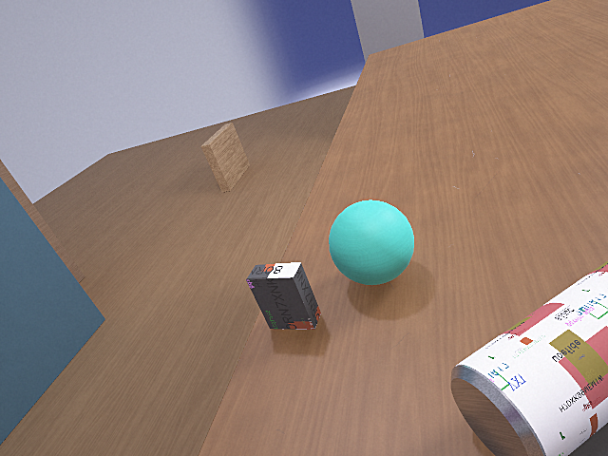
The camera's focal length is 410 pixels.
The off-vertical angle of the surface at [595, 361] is 51°.
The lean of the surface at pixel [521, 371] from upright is 79°.
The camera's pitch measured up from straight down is 62°.
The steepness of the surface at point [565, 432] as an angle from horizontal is 71°.
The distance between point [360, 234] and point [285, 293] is 6.9 cm.
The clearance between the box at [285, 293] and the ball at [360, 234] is 2.7 cm.
